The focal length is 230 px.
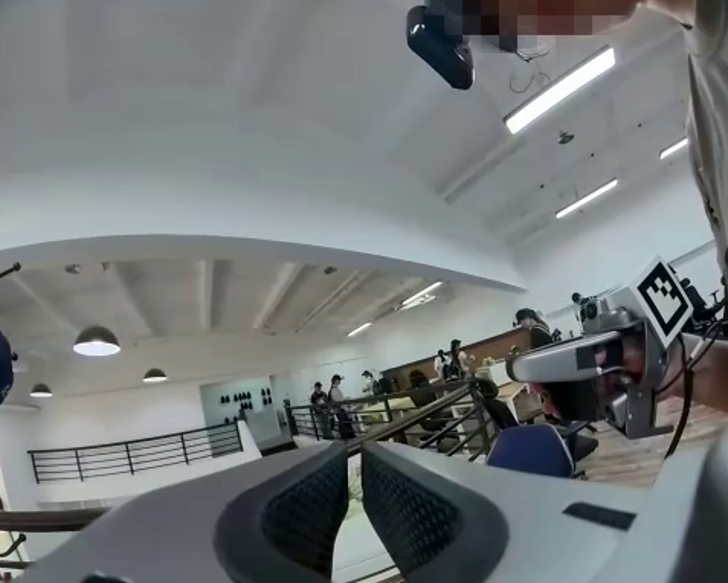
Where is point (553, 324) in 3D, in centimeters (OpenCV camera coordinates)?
(433.2, 60.2, 441.2)

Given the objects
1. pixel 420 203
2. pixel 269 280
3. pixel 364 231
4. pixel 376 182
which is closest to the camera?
pixel 364 231

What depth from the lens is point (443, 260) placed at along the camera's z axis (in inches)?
99.32

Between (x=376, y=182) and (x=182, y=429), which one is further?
(x=182, y=429)

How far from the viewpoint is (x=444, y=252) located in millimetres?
2653

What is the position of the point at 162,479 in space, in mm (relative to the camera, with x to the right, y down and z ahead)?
(-4555, 4024, 2995)

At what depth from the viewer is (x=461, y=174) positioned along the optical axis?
10.772 ft

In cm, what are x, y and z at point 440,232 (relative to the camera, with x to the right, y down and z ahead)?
(94.7, -74.8, 282.5)

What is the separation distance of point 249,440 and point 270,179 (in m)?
5.93

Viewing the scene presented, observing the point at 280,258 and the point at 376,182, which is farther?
the point at 376,182

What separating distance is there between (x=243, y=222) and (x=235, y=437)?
6.42 m

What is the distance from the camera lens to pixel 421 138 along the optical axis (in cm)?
266.2

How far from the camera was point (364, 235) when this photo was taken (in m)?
1.83

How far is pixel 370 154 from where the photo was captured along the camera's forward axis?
265.0 centimetres

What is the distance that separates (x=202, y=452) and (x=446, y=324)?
23.816 feet

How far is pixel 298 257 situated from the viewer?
1.50 metres

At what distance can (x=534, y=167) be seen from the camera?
10.389 feet

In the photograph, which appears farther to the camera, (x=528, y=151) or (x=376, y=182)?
(x=528, y=151)

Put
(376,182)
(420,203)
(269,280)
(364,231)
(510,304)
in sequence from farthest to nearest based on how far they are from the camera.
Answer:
(510,304) > (269,280) > (420,203) > (376,182) > (364,231)

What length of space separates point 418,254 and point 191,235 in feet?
6.13

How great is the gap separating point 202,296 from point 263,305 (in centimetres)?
144.0

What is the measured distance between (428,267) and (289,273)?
2.72 meters

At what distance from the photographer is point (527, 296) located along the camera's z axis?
4798mm
